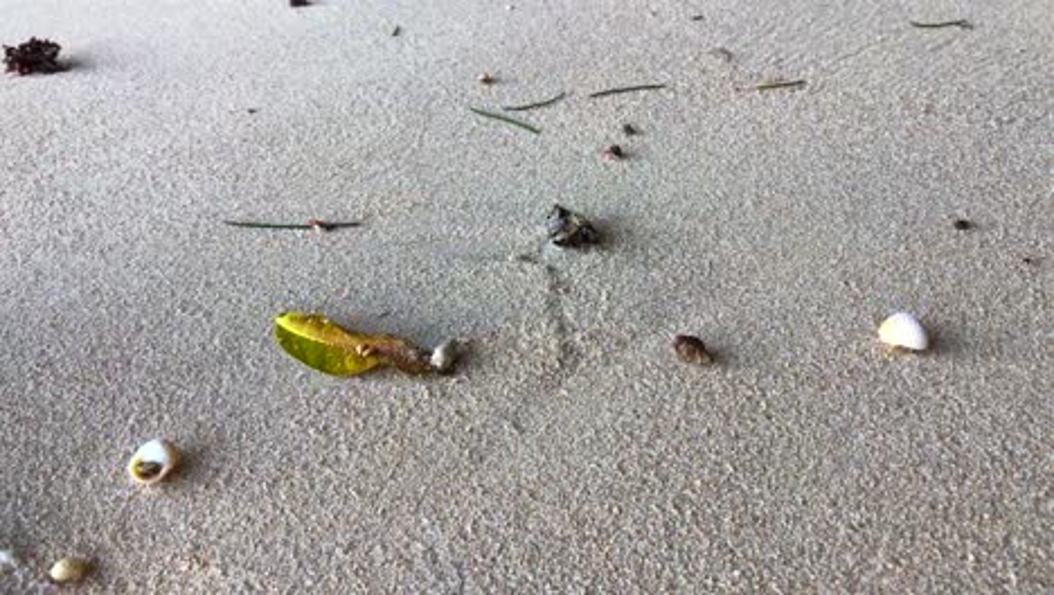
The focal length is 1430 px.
Q: depth of the spot at (x=615, y=145)
I need it in cm. Roughly is fine. Answer in a sentence.
A: Its depth is about 73 cm.
Q: Checking: how far is the thin stick on sand seen at (x=293, y=226) from my camera right now? I need it in cm. Roughly is fine. Tell me briefly.
A: About 68 cm from the camera.
Q: What's the camera depth reading for the spot at (x=145, y=375)? I need it in cm. Roughly is fine. Tell me briefly.
A: Approximately 60 cm.
Q: Which sits closer to the camera, the spot at (x=588, y=487) or the spot at (x=929, y=224), in this frame? Tell me briefly.
A: The spot at (x=588, y=487).
